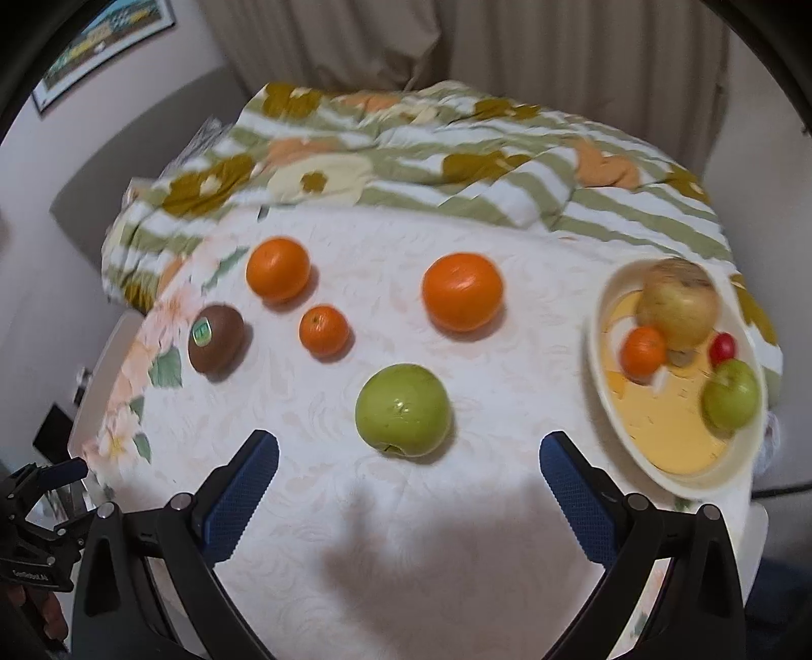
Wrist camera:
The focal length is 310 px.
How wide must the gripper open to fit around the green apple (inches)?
2 in
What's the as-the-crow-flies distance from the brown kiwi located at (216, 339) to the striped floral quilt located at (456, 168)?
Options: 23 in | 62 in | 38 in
23 in
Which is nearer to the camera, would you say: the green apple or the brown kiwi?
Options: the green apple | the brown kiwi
the green apple
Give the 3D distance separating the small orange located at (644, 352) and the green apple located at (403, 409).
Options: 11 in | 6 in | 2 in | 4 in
6 in
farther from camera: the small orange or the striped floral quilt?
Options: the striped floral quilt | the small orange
the striped floral quilt
